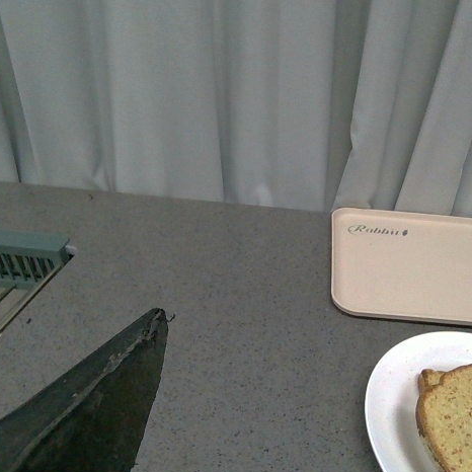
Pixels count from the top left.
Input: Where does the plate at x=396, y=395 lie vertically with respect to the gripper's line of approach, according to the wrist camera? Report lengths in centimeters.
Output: 24.4 cm down.
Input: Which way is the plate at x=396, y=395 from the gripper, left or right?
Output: Right.
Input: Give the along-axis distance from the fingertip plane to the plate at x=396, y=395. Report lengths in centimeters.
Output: About 18.3 cm.
